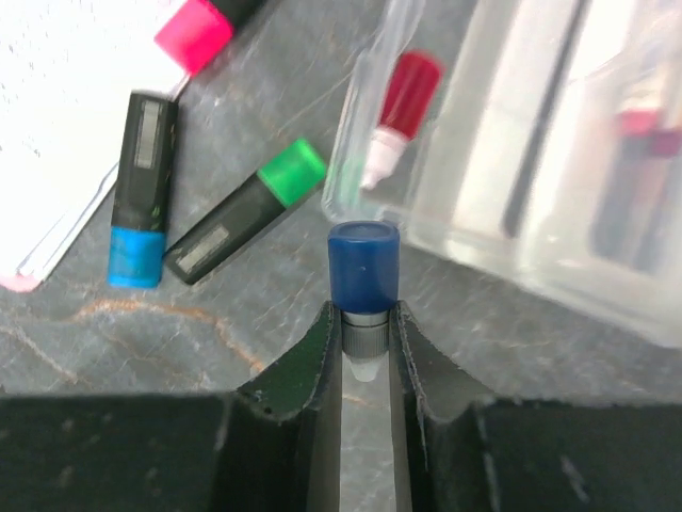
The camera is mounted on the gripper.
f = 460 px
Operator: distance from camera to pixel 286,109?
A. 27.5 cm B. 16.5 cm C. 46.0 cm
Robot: A.
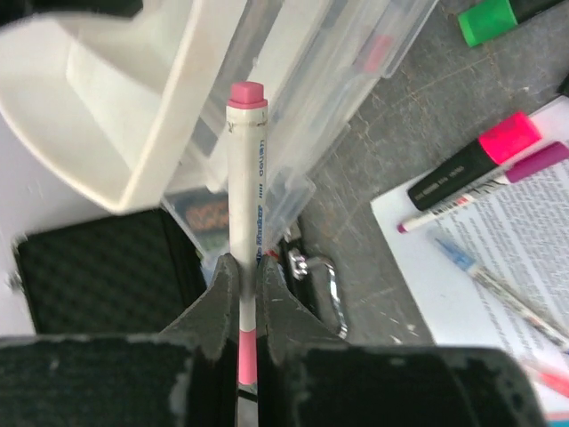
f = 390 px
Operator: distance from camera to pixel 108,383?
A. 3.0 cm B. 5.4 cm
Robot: A.
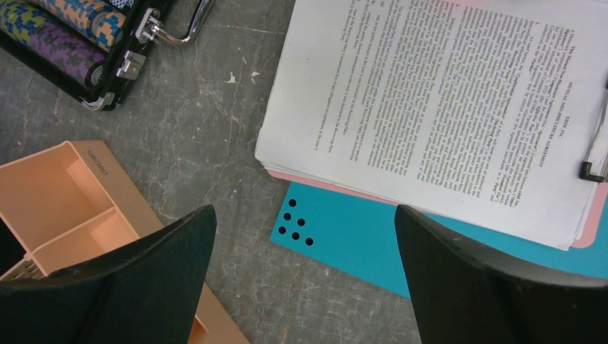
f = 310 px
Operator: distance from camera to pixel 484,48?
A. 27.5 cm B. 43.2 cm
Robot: A.
